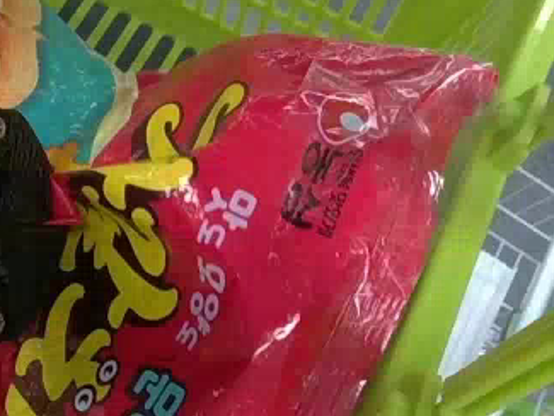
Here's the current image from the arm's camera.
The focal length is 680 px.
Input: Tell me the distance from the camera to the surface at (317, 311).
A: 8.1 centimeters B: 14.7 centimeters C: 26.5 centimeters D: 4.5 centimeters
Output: B
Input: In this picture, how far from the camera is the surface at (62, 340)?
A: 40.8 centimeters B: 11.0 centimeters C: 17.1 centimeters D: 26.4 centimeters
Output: C
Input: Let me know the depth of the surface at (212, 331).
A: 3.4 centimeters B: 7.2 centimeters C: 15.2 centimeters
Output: C
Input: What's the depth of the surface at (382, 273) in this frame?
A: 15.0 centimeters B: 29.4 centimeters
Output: A
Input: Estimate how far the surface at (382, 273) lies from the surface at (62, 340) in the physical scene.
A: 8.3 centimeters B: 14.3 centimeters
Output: A
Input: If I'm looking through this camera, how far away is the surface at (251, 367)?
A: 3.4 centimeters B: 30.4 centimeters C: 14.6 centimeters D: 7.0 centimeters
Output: C
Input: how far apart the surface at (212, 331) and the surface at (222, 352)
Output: 0.5 centimeters.
